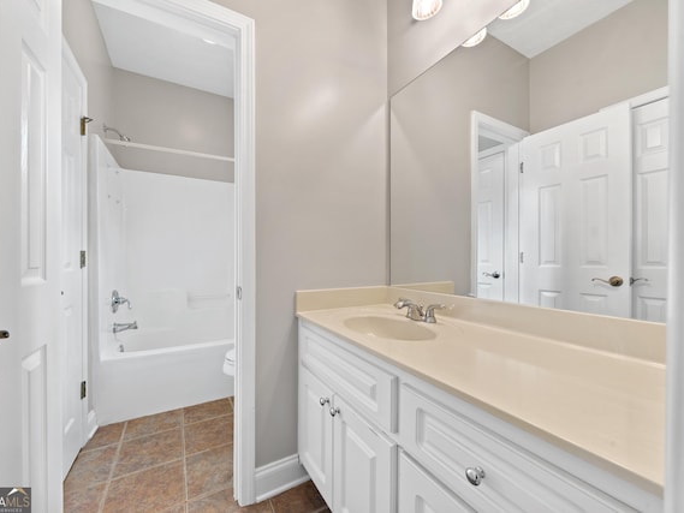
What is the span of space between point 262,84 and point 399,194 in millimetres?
853

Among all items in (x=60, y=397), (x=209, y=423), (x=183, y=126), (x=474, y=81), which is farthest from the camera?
(x=183, y=126)

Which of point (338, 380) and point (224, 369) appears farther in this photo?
point (224, 369)

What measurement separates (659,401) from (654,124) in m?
0.68

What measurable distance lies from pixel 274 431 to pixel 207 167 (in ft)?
8.45

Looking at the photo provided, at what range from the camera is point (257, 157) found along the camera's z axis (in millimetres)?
1327

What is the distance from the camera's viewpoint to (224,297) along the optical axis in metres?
3.04

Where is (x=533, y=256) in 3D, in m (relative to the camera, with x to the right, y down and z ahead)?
(0.68, 0.00, 1.07)

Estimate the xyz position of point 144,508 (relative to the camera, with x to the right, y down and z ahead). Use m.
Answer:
(-0.82, 1.04, 1.23)

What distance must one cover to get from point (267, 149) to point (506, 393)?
1254mm

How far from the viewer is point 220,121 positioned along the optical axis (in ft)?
9.85

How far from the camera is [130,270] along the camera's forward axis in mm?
2607

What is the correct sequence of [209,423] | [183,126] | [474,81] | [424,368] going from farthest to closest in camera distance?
[183,126] > [209,423] > [474,81] > [424,368]

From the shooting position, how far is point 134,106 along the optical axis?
2605 millimetres

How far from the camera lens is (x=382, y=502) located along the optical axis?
84 centimetres

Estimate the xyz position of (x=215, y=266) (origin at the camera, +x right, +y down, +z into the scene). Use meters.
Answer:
(-1.28, 0.10, 3.01)

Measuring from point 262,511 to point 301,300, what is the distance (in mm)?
878

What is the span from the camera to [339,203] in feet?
5.06

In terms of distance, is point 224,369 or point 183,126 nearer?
point 224,369

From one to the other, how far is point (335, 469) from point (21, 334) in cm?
102

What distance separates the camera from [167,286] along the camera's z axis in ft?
9.11

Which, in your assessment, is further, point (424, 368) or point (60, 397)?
point (60, 397)

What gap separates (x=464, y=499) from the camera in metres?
0.63
